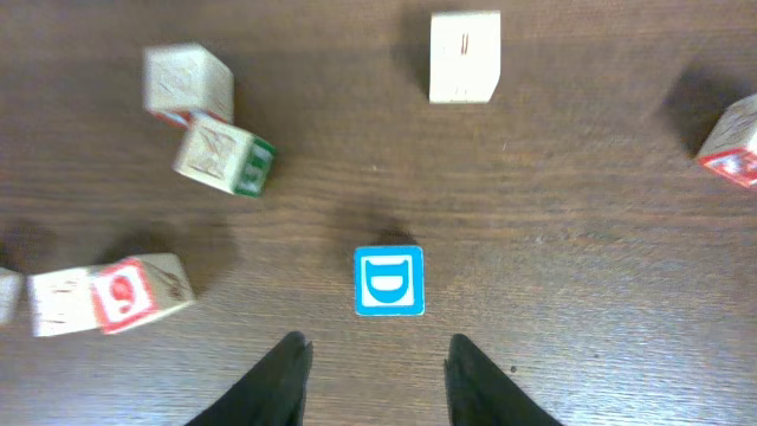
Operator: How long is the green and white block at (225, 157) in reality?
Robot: About 43 mm
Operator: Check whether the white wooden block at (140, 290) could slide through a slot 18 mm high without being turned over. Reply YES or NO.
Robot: NO
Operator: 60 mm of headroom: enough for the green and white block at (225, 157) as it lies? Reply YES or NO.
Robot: YES
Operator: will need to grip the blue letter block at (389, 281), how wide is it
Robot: About 30 mm
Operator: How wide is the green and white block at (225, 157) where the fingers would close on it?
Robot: About 30 mm
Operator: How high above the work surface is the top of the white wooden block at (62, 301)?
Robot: About 31 mm
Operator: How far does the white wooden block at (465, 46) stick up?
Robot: About 32 mm
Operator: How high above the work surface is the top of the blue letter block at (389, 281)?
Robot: About 32 mm
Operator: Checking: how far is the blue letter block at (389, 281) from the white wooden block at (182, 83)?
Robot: About 139 mm
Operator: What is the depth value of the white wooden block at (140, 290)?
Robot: About 183 mm
